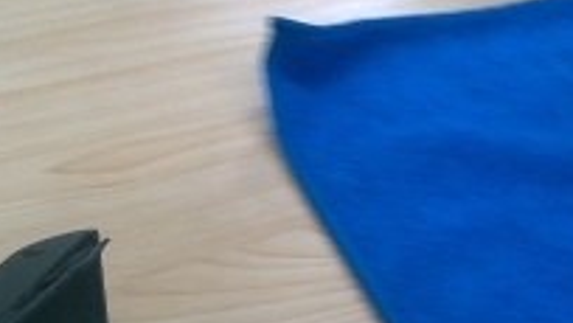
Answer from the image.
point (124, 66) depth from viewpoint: 25.7 centimeters
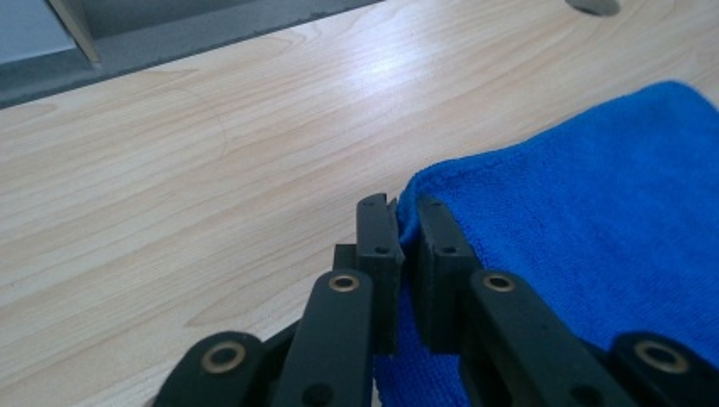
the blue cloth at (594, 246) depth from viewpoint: 17.3 centimeters
